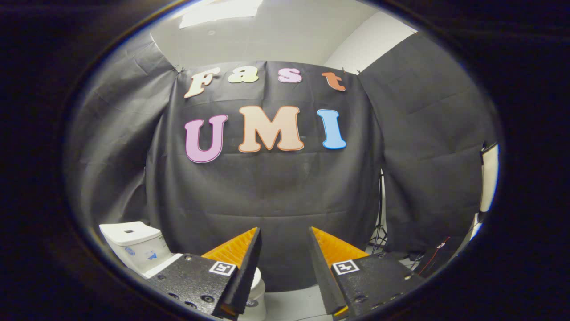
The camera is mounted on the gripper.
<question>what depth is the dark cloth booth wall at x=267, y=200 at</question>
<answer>Approximately 63.9 cm.</answer>
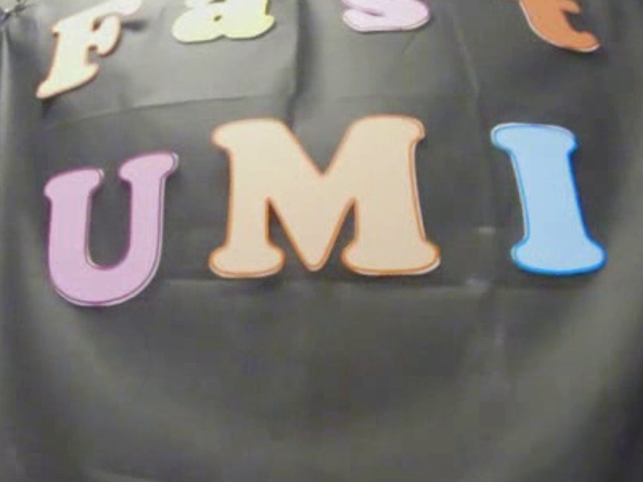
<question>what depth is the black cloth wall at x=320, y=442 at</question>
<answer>Approximately 63.9 cm.</answer>
